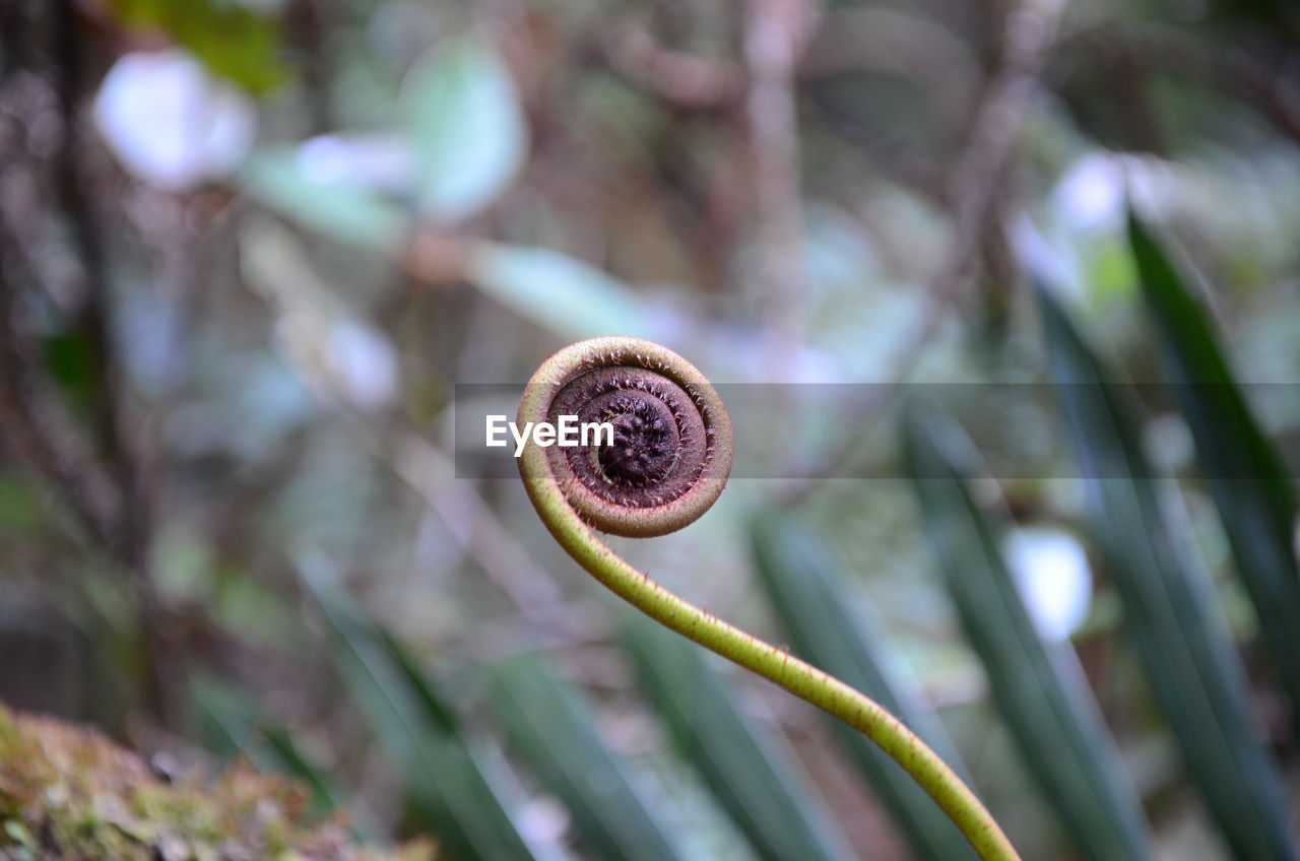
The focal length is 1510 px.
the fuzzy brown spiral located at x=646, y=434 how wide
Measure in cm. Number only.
3.4

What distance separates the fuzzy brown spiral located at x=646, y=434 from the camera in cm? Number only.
23.8

